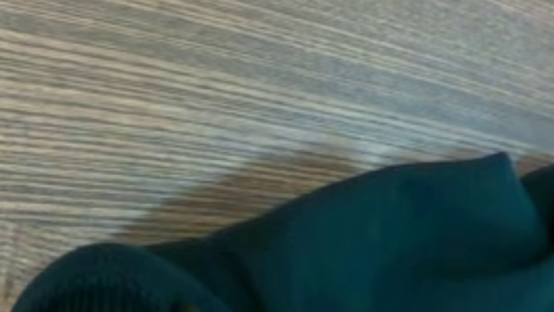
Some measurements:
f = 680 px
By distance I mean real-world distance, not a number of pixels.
Q1. What distance is there between the spot at pixel <282, 225> and the spot at pixel <92, 194>?
A1. ~5.1cm

Q2. For the log: distance between the spot at pixel <155, 150> and the spot at pixel <92, 213>?
A2. ~2.5cm

Q3. Determine whether the spot at pixel <155, 150> is located at a distance greater than 10cm from the camera. (Y/N)
A3. Y

Q4. What depth does the camera see the spot at pixel <305, 229> at?
A4. ~18.3cm

Q5. Tell me how far it is between the spot at pixel <61, 107> and the spot at pixel <305, 229>.
A5. ~7.2cm

Q6. Can you tell how far the spot at pixel <328, 82> is from the camera?
A6. ~22.4cm

Q7. What is the depth value of the spot at pixel <92, 194>?
A7. ~17.2cm

